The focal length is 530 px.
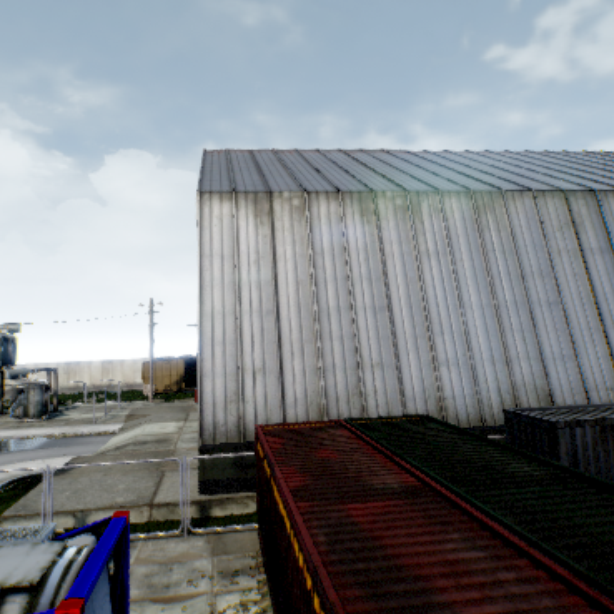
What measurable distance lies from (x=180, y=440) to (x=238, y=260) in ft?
39.2

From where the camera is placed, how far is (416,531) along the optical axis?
740 cm

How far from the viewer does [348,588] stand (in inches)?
233

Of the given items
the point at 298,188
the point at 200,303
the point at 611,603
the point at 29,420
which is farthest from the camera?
the point at 29,420

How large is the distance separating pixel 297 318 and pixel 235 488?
20.3 ft

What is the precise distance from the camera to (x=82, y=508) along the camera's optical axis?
17.0 m

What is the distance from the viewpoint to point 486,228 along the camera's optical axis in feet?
73.4

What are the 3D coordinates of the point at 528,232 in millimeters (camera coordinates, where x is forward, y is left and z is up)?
(22636, -9329, 3263)

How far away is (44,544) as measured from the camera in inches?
280

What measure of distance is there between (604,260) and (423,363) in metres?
9.49

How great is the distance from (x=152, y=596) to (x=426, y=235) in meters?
15.8

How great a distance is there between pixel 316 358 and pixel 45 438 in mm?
22800

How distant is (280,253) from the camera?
67.9ft

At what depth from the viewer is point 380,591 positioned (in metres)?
5.77

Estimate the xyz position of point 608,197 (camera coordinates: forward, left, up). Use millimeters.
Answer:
(23770, -13360, 4983)

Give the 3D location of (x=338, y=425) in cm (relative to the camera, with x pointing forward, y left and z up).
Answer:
(1602, -90, -337)

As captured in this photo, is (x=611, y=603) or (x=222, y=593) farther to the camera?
(x=222, y=593)

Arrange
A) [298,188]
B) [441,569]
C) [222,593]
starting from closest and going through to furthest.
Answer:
[441,569] → [222,593] → [298,188]

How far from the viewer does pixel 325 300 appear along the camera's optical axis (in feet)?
67.0

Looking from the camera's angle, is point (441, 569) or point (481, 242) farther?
point (481, 242)

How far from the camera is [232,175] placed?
23.9 metres

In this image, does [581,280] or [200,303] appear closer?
[200,303]

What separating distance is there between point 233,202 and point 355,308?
6384 millimetres
